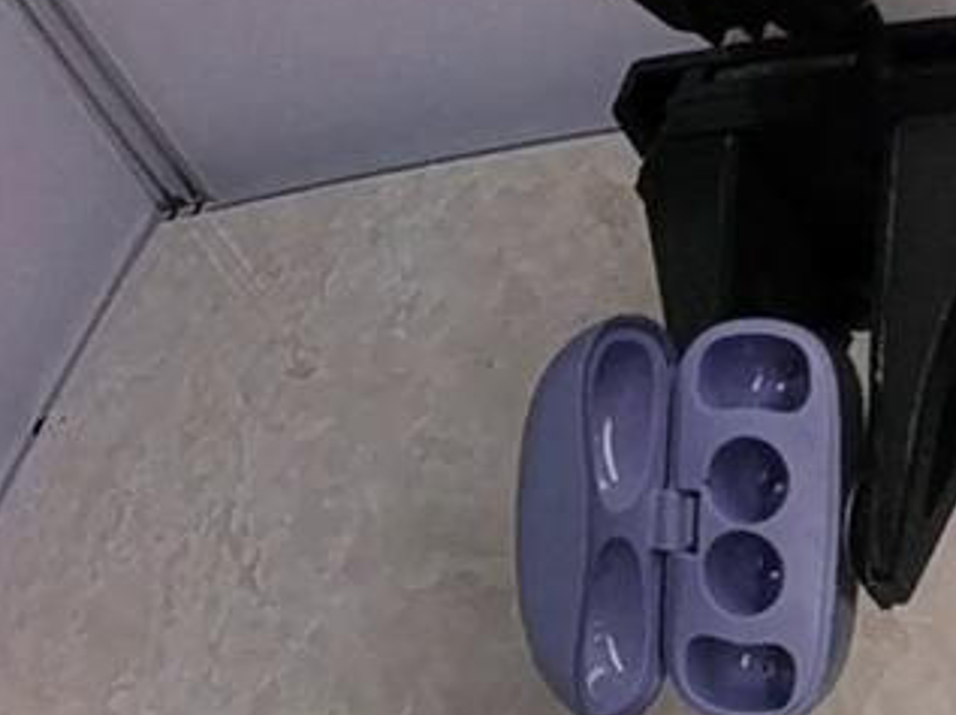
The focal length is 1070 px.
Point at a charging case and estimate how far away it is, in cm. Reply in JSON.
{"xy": [683, 484], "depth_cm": 16.2}
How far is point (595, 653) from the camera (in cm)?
15.4
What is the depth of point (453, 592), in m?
0.47
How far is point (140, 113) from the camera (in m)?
0.80
